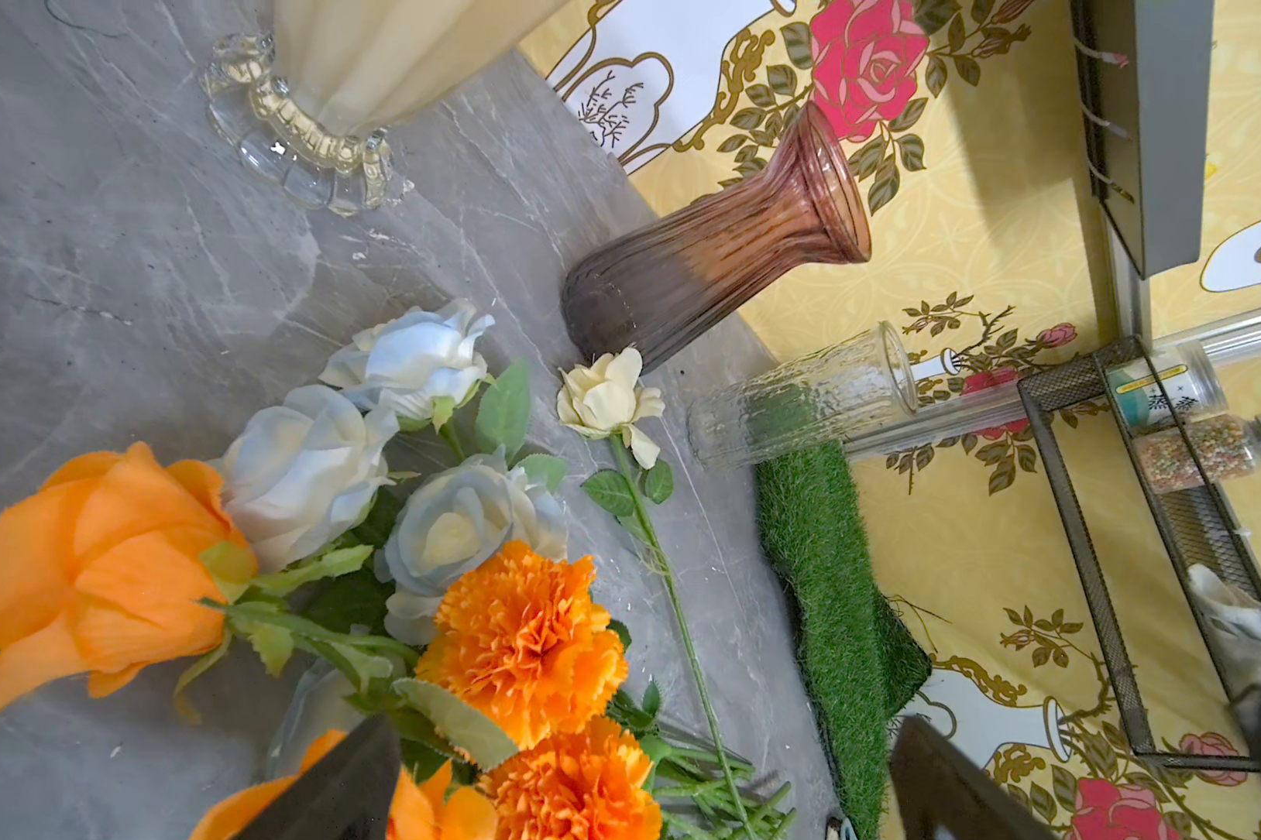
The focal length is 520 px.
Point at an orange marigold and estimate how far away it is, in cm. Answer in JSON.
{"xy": [527, 653], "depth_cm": 18.4}
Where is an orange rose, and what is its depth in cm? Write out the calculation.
Position in the image: (88, 578)
Endpoints: (69, 462), (121, 686)
Size in the image = sqrt((121 - 69)^2 + (686 - 462)^2) = 230 px
Real size: about 6.4 cm
Depth = focal length * real size / size in the image = 520 * 6.4 / 230 = 14.5 cm
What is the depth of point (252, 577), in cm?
17.3
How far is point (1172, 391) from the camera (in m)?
0.598
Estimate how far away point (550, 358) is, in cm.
40.1
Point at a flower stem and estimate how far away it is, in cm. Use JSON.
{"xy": [626, 466], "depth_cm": 41.9}
